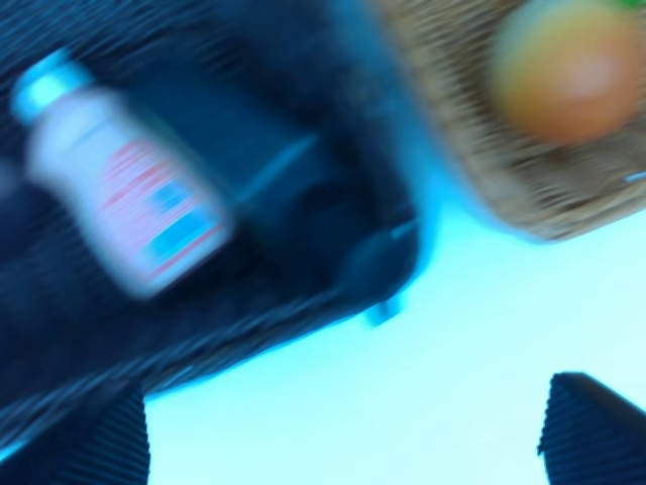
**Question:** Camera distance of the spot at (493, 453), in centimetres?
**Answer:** I'd estimate 30.6 centimetres.

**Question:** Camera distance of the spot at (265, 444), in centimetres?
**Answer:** I'd estimate 30.0 centimetres.

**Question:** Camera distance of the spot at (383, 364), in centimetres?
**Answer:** I'd estimate 30.5 centimetres.

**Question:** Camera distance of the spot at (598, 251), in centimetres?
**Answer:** I'd estimate 31.4 centimetres.

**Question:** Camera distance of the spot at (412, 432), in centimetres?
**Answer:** I'd estimate 30.4 centimetres.

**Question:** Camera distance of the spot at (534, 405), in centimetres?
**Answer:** I'd estimate 30.7 centimetres.

